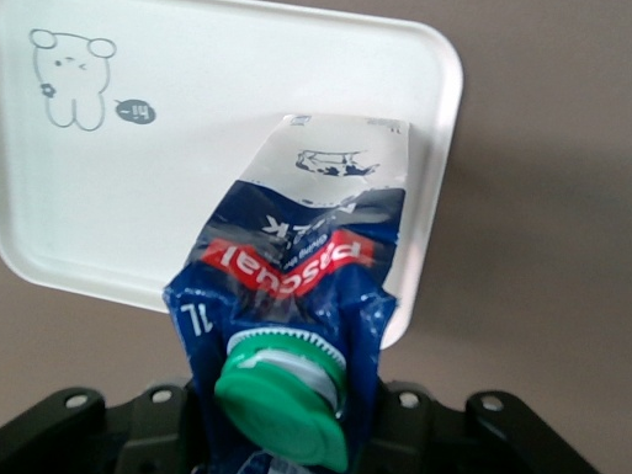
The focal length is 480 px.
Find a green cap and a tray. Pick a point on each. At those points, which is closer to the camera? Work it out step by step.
Green cap: at (272, 374), depth ≈ 10.0 cm
Tray: at (133, 97), depth ≈ 30.9 cm
Comparison: 10.0 < 30.9
Answer: green cap
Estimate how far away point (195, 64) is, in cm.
29.7
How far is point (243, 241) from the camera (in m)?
0.125
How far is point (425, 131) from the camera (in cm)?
28.1
